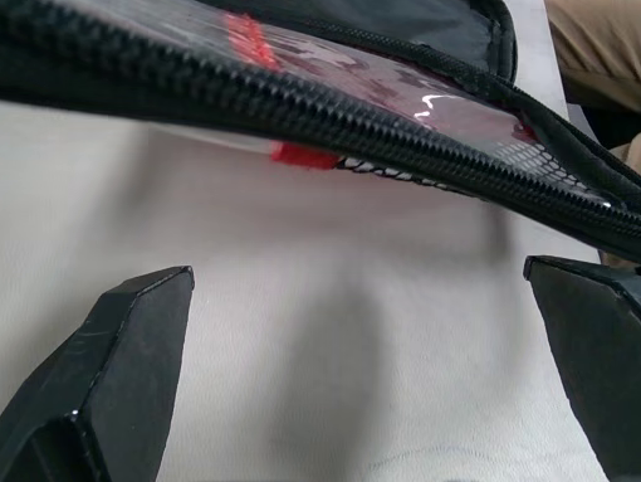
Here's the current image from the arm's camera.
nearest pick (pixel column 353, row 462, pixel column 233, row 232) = pixel column 353, row 462
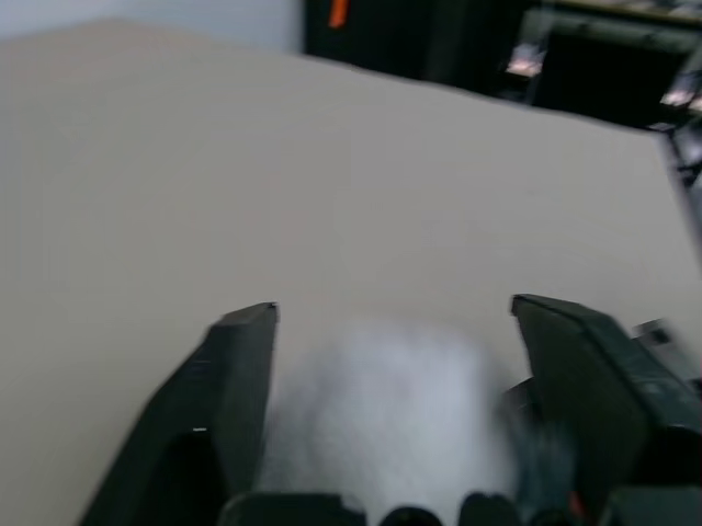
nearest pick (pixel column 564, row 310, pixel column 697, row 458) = pixel column 697, row 458
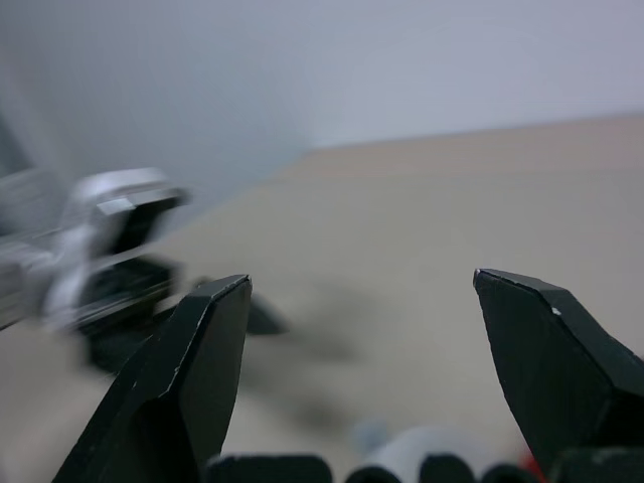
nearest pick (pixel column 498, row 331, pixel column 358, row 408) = pixel column 498, row 331
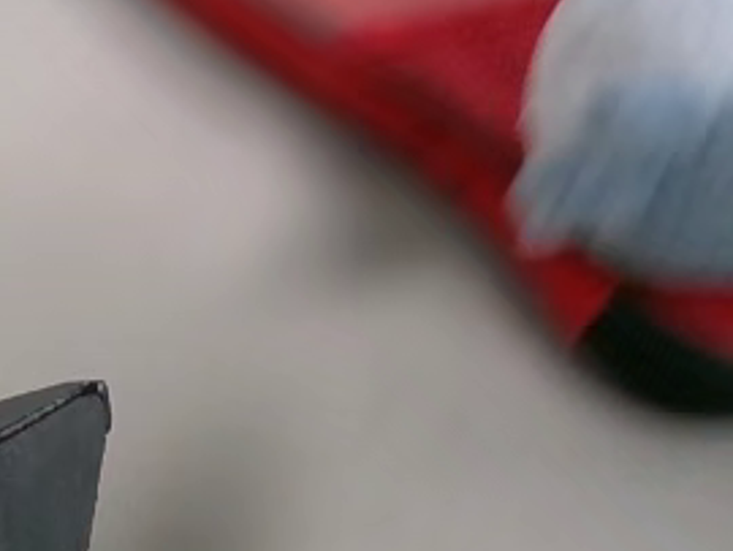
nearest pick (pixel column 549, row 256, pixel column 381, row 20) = pixel column 549, row 256
